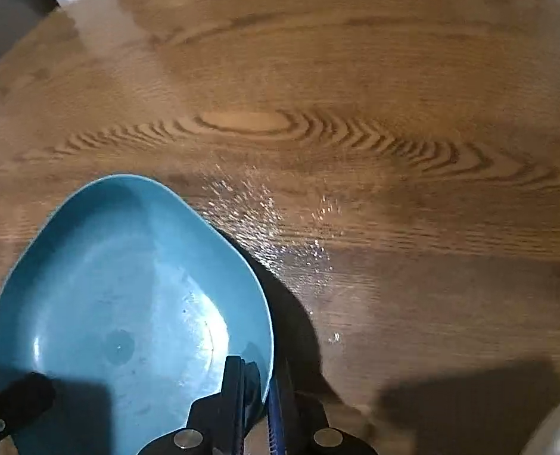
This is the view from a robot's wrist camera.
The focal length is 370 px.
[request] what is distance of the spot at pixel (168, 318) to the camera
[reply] approximately 14.8 centimetres
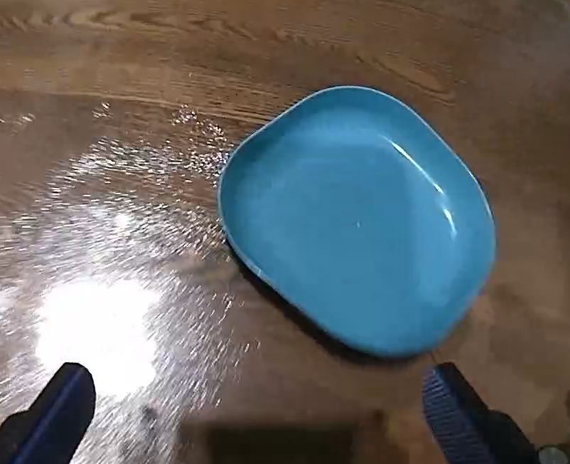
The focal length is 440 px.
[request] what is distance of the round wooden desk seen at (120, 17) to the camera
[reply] approximately 24.6 centimetres
